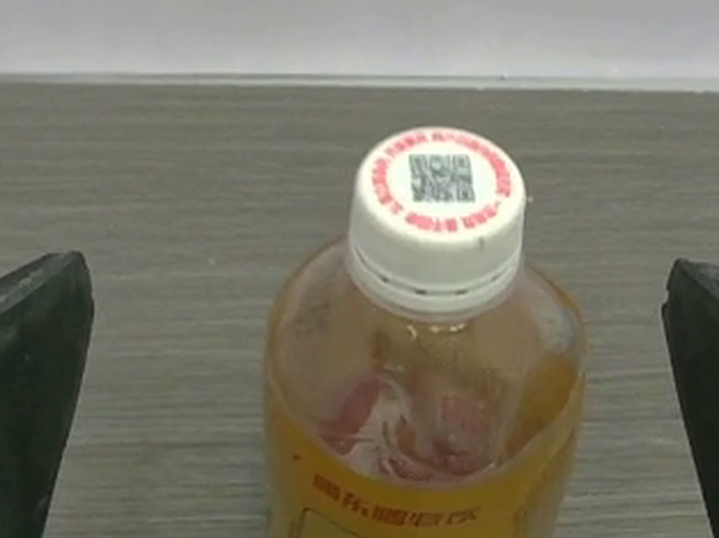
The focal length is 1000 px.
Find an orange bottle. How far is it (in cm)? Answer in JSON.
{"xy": [426, 334], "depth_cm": 17.4}
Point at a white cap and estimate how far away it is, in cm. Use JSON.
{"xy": [439, 185], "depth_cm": 16.9}
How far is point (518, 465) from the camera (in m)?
0.19
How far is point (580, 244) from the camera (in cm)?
40.5
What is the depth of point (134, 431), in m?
0.34
